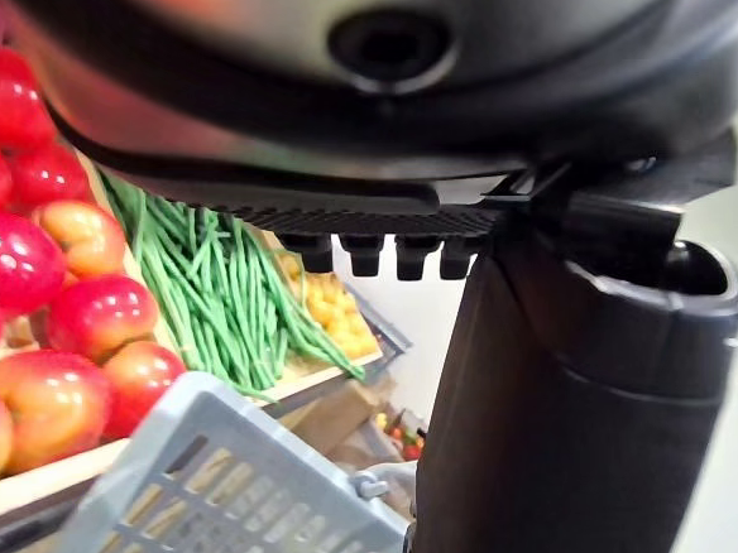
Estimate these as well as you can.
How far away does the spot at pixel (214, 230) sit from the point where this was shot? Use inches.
20.8 inches
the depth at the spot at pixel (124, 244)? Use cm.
39.0 centimeters
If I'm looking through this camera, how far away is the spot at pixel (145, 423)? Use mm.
176 millimeters
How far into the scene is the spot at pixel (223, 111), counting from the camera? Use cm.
4.6 centimeters
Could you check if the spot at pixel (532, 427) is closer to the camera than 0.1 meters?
yes
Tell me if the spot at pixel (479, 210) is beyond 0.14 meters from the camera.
no
